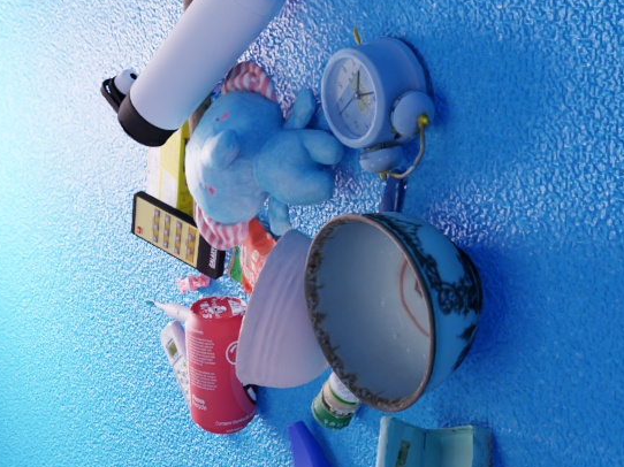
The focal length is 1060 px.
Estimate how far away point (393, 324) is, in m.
0.795
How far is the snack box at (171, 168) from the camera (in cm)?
121.3
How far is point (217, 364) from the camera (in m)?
1.132
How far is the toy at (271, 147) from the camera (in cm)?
98.3
